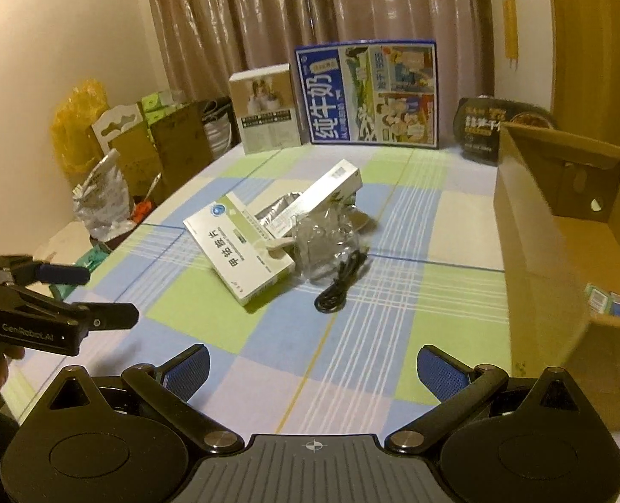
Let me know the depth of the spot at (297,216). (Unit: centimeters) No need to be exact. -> That's 33 cm.
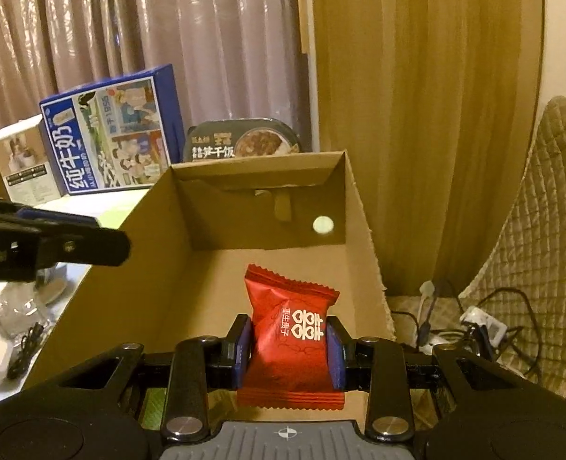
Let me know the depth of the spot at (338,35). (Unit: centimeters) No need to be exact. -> That's 58 cm.
